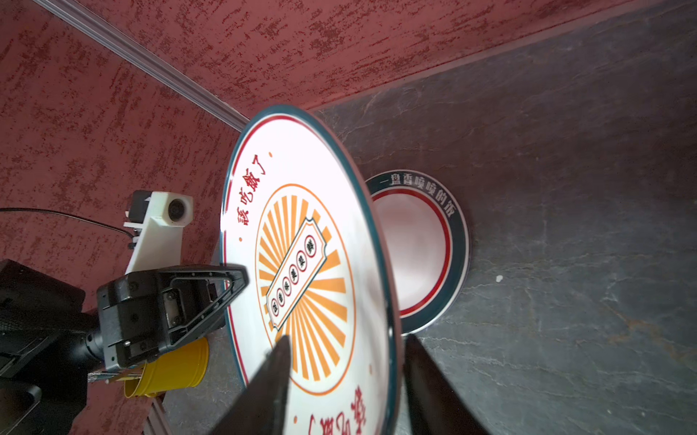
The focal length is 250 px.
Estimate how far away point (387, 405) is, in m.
0.082
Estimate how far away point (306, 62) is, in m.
0.473
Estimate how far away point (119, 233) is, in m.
0.558
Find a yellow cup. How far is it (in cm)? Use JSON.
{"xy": [177, 365], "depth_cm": 48.1}
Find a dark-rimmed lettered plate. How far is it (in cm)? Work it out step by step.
Location: (422, 256)
Endpoints: (407, 169), (443, 313)
Size in pixels = √((443 - 407)² + (313 - 169)²) = 148 px
Physical size ≈ 17.2 cm
Distance from the camera = focal length · physical size / size in pixels = 250 · 17.2 / 148 = 29.1 cm
